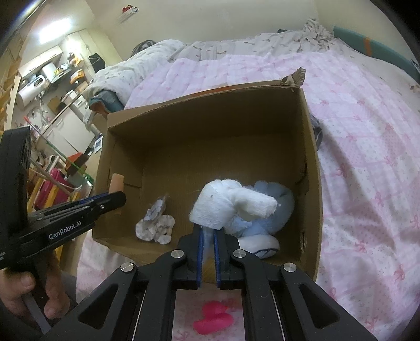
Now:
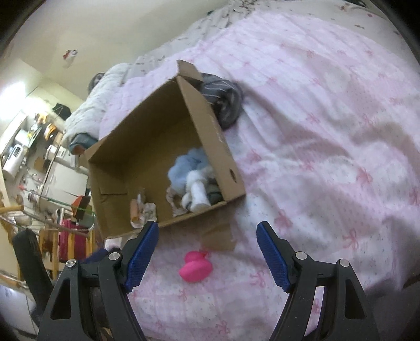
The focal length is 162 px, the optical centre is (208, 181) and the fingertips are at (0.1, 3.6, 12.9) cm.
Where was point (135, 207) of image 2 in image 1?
[151, 215]
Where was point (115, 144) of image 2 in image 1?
[151, 125]
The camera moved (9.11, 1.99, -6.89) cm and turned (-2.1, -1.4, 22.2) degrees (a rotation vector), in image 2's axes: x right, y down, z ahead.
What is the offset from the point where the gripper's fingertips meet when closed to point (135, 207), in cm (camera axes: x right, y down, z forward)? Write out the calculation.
Match in image 1: (151, 215)
Lens distortion: too large to triangulate
Estimated depth ≈ 29.9 cm
Right of the camera ≈ -14.7 cm
Down from the camera ≈ 5.1 cm
From the fingertips = (right, down, depth) − fingertips = (-14.7, 5.1, 29.9) − (0.1, 3.6, 12.9) = (-14.8, 1.5, 17.0) cm
Between the fingers? no
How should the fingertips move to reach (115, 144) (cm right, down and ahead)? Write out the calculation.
Match in image 1: (151, 125)
Lens distortion: too large to triangulate
Estimated depth ≈ 28.0 cm
Right of the camera ≈ -18.8 cm
Down from the camera ≈ -7.5 cm
From the fingertips = (right, down, depth) − fingertips = (-18.8, -7.5, 28.0) − (0.1, 3.6, 12.9) = (-18.9, -11.1, 15.1) cm
Between the fingers? no
